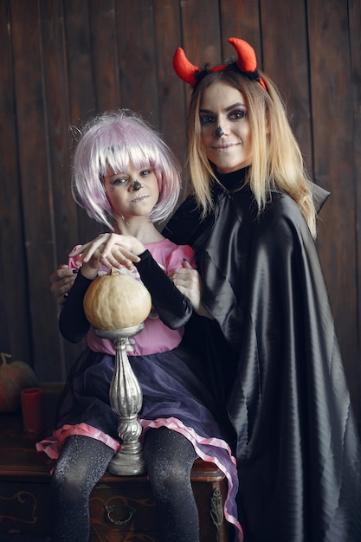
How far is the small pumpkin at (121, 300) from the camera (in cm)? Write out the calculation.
Endpoints: (83, 301), (151, 301)
Actual size ≈ 15.3 cm
Size in pixels = 151 - 83 = 68 px
Focal length ≈ 650 px
Distance from the camera = focal length * actual size / size in pixels = 650 * 15.3 / 68 = 146.2 cm
